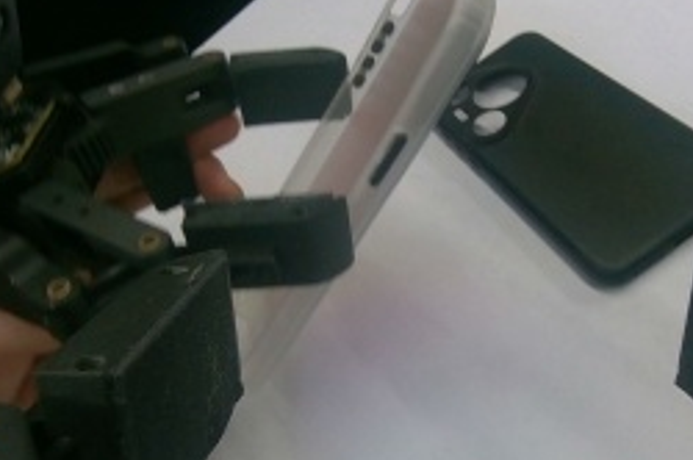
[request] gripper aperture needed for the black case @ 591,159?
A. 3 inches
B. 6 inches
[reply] A
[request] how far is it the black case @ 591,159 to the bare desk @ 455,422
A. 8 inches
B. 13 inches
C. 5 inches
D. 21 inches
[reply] C
